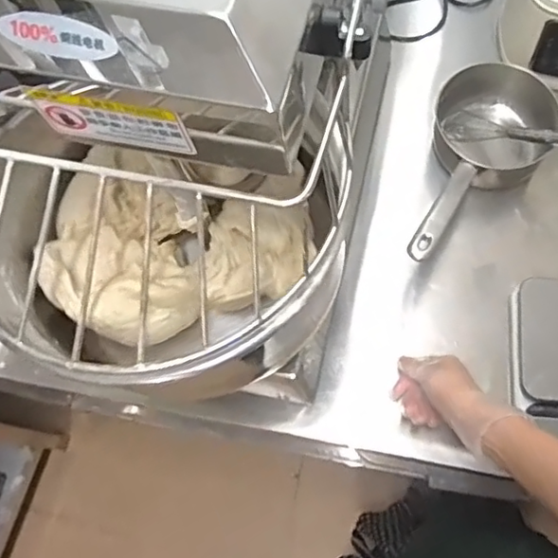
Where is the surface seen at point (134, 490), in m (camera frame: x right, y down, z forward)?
(-0.310, 0.458, 1.492)

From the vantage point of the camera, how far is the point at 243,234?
544 millimetres

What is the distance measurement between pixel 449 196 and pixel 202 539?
3.627ft

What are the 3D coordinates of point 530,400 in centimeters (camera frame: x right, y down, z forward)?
(27.6, 12.9, 64.1)

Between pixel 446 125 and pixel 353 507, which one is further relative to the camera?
pixel 353 507

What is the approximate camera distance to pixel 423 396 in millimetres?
648

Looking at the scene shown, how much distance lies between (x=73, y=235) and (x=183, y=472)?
1.02 m

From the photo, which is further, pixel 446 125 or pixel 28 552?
pixel 28 552

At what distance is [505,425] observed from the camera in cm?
54.7

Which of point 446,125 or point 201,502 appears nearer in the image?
point 446,125

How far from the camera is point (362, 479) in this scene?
4.524 ft

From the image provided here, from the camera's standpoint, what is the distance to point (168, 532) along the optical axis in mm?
1479

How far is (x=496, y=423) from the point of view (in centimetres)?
55.5

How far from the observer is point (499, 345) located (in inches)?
27.69

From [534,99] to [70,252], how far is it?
1.895ft

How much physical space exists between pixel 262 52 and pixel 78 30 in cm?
9.9

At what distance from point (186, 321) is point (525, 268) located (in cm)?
41.5

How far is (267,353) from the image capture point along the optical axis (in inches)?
25.16

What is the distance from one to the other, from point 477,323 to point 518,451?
0.23m

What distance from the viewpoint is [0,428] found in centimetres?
135.2

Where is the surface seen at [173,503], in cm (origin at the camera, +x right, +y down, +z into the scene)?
(-22.1, 48.8, 148.3)
